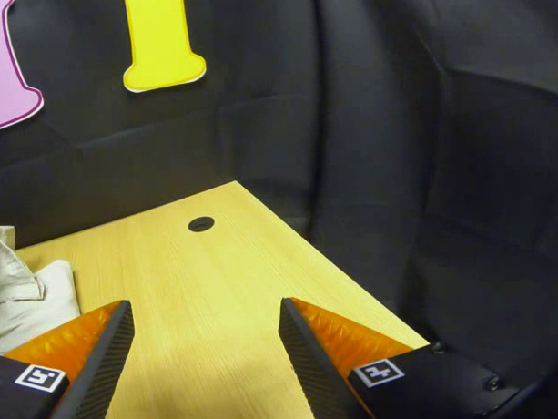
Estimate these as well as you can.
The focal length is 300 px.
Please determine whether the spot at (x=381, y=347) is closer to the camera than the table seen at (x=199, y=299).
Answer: Yep
